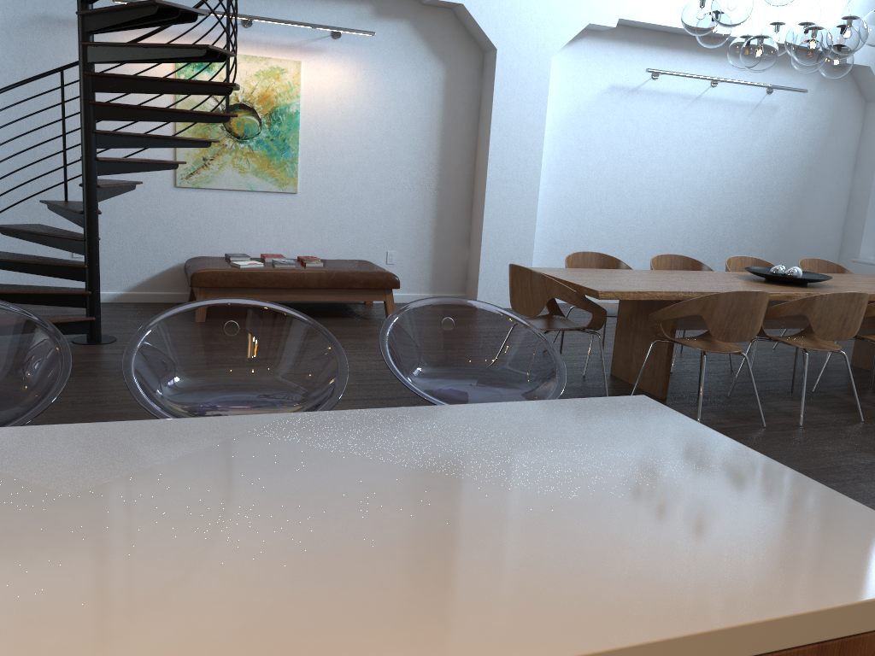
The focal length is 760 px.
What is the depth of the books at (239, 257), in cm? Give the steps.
Opposite edges: (224, 257), (251, 257)
True span: about 24.5 cm
Apparent span = 251 - 224 = 27 px
Distance = focal length * true span / apparent span = 760 * 24.5 / 27 = 689.6 cm
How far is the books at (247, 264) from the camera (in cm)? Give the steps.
Opposite edges: (231, 264), (263, 263)
True span: about 27.5 cm
Apparent span = sqrt((263 - 231)^2 + (264 - 263)^2) = 32 px
Distance = focal length * true span / apparent span = 760 * 27.5 / 32 = 653.1 cm
